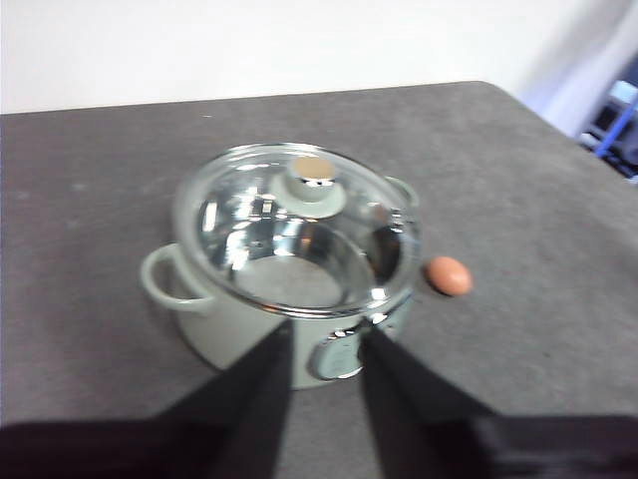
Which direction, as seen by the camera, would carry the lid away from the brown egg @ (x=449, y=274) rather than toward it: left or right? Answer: left
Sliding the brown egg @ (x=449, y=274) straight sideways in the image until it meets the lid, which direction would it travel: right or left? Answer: left
